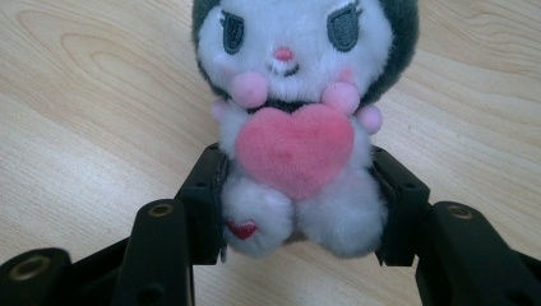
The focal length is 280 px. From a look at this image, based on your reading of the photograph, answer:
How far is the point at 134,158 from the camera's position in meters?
0.165

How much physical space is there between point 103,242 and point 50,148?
0.064m

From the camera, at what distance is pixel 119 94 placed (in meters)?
0.167

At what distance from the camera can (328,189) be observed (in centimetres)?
6.1

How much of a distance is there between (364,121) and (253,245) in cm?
4.3

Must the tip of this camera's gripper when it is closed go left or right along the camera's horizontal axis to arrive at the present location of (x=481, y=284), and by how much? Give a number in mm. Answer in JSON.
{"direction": "right", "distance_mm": 26}

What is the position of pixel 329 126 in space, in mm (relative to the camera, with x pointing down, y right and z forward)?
(-6, 13, 62)

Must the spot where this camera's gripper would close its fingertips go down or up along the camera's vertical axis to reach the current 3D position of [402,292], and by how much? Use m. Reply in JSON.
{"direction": "down", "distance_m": 0.079}

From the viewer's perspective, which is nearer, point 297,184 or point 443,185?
point 297,184

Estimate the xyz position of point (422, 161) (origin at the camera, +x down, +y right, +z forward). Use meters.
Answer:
(0.005, 0.097, 0.175)

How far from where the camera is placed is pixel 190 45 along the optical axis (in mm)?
172

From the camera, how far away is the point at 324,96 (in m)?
0.066

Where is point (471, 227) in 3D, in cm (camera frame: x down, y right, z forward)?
(1.6, 4.4, 6.0)

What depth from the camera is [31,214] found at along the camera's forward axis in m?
0.158

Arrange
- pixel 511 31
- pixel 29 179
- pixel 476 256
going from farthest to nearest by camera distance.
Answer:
pixel 511 31 → pixel 29 179 → pixel 476 256

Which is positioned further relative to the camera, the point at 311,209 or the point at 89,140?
the point at 89,140

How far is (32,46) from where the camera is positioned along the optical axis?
16.7 centimetres

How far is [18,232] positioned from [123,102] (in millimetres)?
94

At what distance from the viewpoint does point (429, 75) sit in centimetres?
18.0

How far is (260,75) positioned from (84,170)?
0.479 ft

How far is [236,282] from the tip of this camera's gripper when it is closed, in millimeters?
91

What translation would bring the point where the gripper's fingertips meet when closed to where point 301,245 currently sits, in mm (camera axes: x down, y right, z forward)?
(49, 10, 55)

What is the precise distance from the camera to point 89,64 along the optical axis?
0.168m

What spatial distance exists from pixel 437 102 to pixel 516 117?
0.180ft

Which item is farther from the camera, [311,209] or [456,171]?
[456,171]

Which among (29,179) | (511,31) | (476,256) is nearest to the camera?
(476,256)

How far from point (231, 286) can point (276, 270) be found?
0.028 m
